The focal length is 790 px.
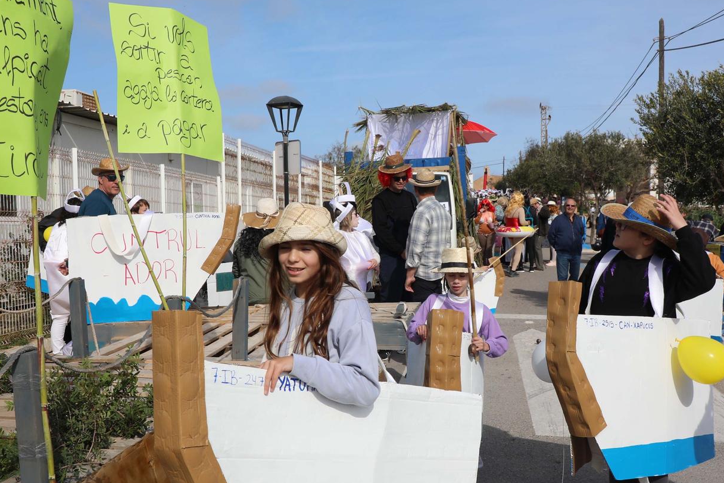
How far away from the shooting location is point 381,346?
5.27m

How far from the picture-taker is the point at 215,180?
15517 mm

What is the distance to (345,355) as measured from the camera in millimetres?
2483

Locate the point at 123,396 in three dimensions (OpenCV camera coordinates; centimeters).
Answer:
(-111, 73, 362)

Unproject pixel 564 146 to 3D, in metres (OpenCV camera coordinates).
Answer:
(12.85, -5.94, 50.27)

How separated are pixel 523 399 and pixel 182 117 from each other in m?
4.36

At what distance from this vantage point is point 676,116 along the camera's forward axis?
2119 centimetres

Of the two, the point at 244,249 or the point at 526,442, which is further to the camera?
the point at 244,249

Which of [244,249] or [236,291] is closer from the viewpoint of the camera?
[236,291]

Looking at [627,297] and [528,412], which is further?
[528,412]

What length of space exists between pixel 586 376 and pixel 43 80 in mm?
2584

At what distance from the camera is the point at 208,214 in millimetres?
6853

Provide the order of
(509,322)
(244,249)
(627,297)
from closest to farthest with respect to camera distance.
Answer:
1. (627,297)
2. (244,249)
3. (509,322)

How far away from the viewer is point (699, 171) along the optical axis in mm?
20730

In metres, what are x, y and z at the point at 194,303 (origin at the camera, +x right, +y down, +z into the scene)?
(-1.55, 0.58, 7.30)

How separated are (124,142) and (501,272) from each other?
375 cm

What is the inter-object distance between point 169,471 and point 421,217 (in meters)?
4.73

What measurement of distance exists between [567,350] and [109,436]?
2041 millimetres

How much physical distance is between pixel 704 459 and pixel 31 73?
11.2 feet

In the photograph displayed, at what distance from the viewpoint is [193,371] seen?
2150 mm

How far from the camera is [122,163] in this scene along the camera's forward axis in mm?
12127

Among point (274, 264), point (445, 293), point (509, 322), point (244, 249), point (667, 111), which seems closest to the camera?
point (274, 264)

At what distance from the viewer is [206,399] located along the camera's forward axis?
7.30 feet
